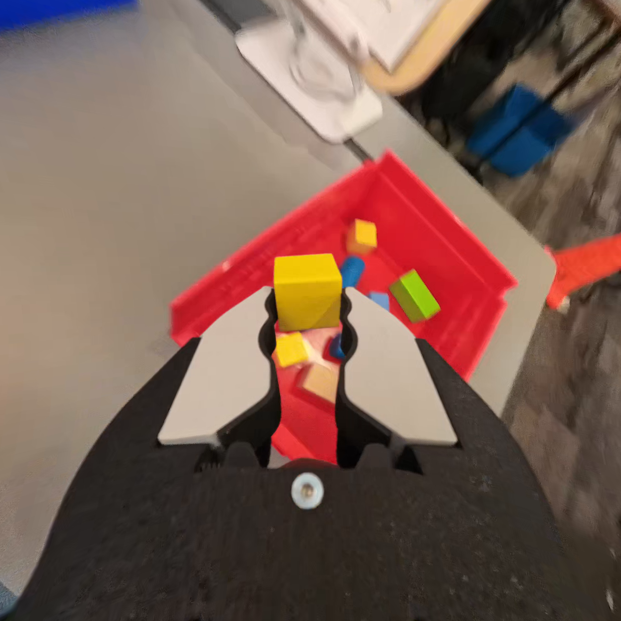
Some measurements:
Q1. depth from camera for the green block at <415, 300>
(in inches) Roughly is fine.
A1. 13

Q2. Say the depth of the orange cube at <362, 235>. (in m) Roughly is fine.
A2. 0.34

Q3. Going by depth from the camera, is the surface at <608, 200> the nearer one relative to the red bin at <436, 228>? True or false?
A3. false

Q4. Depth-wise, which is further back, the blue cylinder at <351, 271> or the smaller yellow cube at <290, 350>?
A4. blue cylinder

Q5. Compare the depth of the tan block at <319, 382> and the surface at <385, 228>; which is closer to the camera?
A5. tan block at <319, 382>

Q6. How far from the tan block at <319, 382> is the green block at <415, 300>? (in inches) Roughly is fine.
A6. 6

